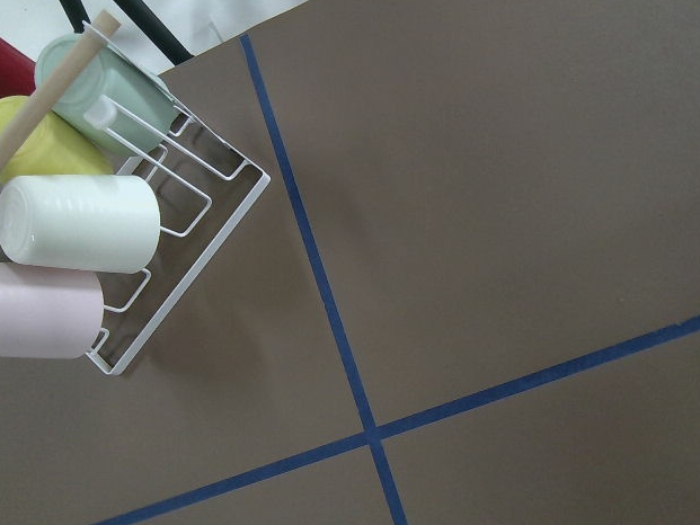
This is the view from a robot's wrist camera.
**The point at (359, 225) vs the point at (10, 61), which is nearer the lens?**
The point at (359, 225)

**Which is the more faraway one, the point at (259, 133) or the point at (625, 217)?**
The point at (259, 133)

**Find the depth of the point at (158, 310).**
About 0.463 metres

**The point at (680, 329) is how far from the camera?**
About 0.364 metres

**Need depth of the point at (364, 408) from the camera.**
About 0.408 metres

